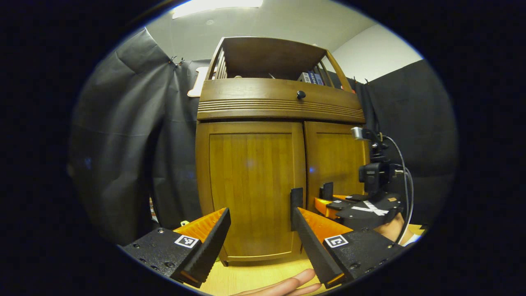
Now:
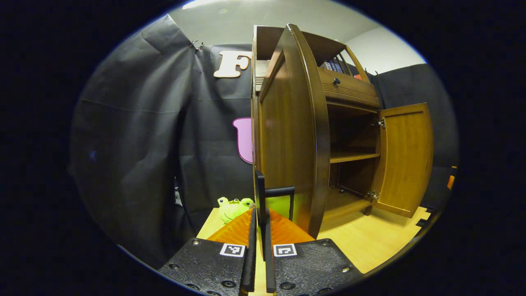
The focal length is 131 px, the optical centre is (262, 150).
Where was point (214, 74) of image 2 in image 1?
[188, 93]
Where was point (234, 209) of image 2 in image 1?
hidden
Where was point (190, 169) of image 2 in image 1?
[162, 190]
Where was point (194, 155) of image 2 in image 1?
[166, 177]
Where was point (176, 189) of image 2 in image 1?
[152, 207]
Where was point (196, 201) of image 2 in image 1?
[170, 220]
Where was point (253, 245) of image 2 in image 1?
on the gripper
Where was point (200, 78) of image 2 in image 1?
[175, 97]
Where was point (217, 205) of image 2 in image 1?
hidden
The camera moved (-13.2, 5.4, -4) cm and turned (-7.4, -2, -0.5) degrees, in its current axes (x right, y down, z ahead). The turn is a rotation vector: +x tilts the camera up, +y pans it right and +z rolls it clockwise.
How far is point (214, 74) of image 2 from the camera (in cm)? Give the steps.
Same point in image 1: (188, 93)
Lens distortion: too large to triangulate
Estimated depth: about 66.2 cm
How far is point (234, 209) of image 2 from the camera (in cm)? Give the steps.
Same point in image 1: hidden, so can't triangulate
Estimated depth: about 44.3 cm
